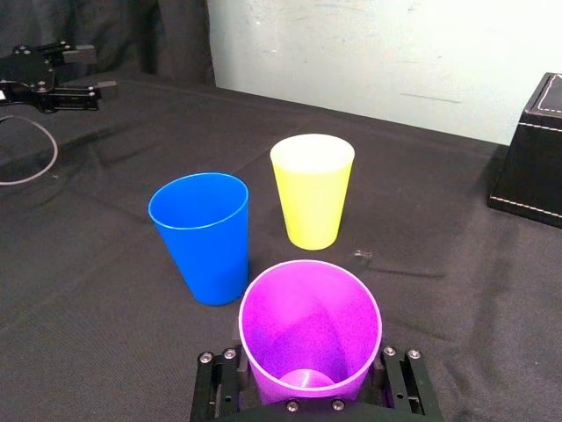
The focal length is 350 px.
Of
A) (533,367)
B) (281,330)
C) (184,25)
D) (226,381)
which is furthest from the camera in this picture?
(184,25)

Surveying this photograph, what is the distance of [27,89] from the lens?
333 millimetres

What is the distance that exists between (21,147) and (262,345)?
51.6 cm

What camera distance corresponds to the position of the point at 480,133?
0.68 m

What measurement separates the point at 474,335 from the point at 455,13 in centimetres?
60.4

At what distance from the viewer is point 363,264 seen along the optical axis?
280 millimetres

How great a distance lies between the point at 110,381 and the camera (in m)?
0.21

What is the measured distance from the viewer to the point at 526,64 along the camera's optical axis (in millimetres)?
579

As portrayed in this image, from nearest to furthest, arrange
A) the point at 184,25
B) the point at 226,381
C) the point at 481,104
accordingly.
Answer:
the point at 226,381 → the point at 481,104 → the point at 184,25

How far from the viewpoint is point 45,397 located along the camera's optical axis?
8.12 inches

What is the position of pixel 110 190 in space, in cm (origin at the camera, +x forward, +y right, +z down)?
(39.1, -19.8, -3.0)

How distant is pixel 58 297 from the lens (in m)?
0.27

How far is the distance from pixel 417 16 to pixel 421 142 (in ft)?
1.15

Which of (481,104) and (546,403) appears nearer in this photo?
(546,403)

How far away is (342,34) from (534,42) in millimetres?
356

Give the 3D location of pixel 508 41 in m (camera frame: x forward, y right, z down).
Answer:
(0.577, 0.378, -0.294)

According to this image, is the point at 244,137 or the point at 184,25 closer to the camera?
the point at 244,137

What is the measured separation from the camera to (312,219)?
0.27m

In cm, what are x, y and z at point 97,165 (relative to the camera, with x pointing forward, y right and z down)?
(44.0, -23.9, -6.5)

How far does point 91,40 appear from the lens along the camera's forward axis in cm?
75.3

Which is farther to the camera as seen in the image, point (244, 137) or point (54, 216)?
point (244, 137)

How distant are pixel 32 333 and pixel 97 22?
74.7 centimetres
